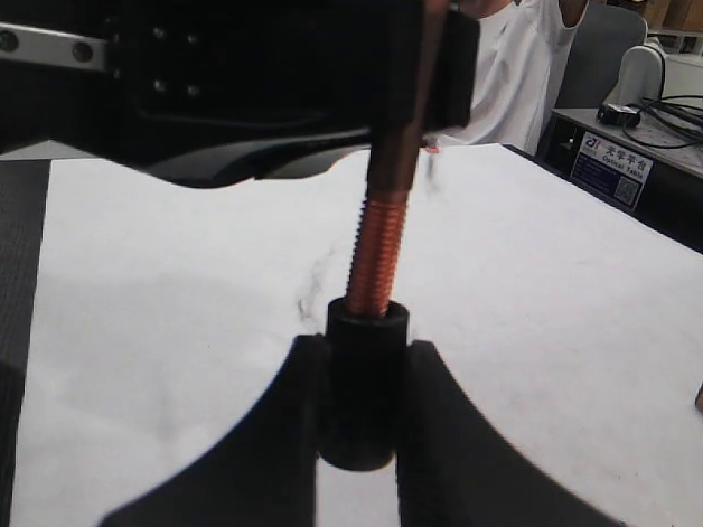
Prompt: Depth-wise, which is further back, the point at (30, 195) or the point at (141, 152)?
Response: The point at (30, 195)

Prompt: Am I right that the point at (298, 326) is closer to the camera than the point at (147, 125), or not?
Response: No

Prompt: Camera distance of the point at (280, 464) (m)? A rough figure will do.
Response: 0.08 m

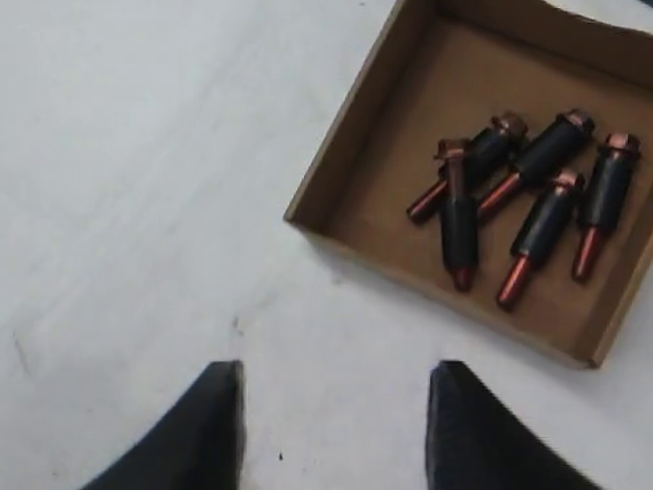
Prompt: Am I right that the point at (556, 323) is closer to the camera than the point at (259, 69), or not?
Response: Yes

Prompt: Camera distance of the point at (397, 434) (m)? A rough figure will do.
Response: 0.32 m

